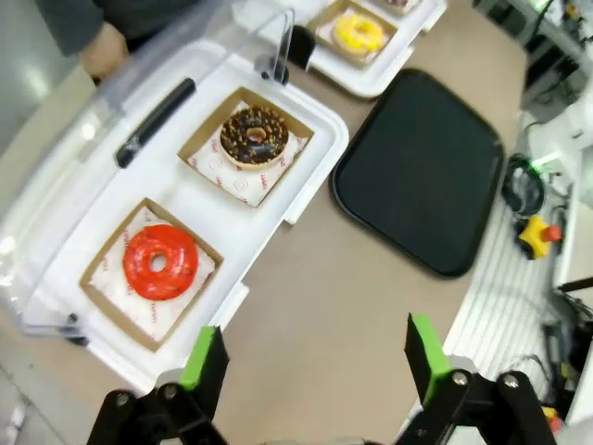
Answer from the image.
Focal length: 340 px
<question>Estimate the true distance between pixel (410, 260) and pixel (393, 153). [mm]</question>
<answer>171</answer>
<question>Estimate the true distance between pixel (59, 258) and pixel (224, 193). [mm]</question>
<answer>248</answer>
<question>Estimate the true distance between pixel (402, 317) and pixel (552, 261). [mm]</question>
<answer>580</answer>
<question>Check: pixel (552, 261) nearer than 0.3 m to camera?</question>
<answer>no</answer>
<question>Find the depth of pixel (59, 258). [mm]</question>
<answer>373</answer>
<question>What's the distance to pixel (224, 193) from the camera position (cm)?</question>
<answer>43.7</answer>
